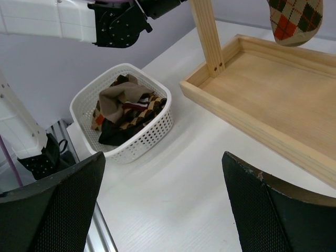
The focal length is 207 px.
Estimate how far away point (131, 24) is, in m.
0.299
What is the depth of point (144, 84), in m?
0.631
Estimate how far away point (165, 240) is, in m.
0.374
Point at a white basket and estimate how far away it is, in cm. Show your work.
Location: (143, 143)
Edges: (84, 143), (161, 84)
Apparent size = sqrt((161 - 84)^2 + (143 - 84)^2) = 97 px
Physical size ≈ 24.0 cm
Distance from the camera = focal length * physical size / apparent size = 207 * 24.0 / 97 = 51.2 cm
